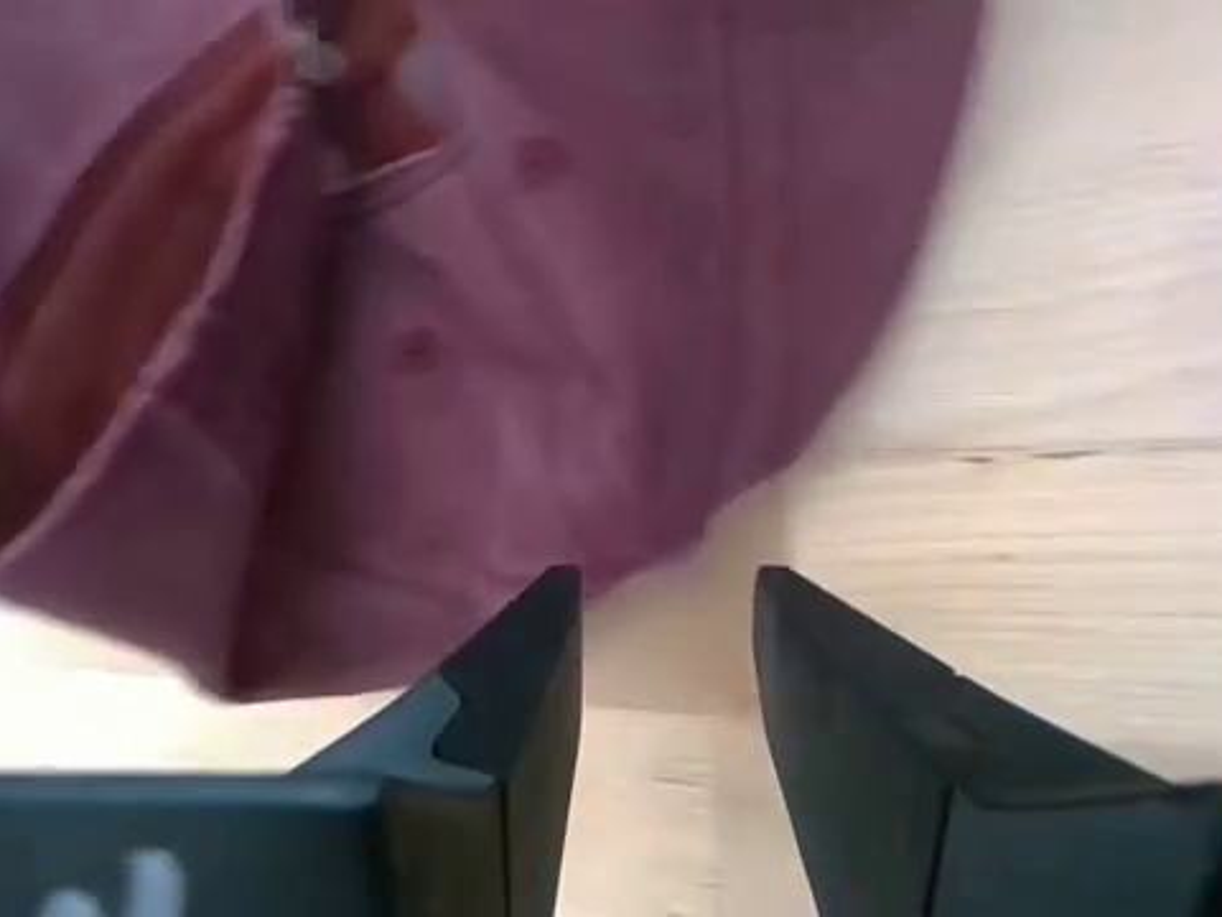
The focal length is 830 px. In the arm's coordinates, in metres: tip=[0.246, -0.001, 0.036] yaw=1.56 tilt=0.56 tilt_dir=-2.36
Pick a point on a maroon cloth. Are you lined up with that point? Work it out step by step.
Maroon cloth: at (500, 352)
Going straight down, the gripper lands at: (764, 563)
Gap right in the image ≈ -0.045 m
Gap up in the image ≈ 0.039 m
Image right, in the arm's axes = (cos(yaw), sin(yaw)) = (cos(1.56), sin(1.56)) = (0.011, 1.000)
Image up, in the arm's axes = (-sin(yaw), cos(yaw)) = (-1.000, 0.011)
Move = gap right × image right + gap up × image up = -0.045 × (0.011, 1.000) + 0.039 × (-1.000, 0.011) = (-0.039, -0.045) m
New position = tip + move = (0.246, -0.001) + (-0.039, -0.045) = (0.207, -0.046) m
Distance to move = √((-0.039)² + (-0.045)²) = 0.060 m
Lined up (within 0.02 m)? 0.060 ≥ 0.02, so no
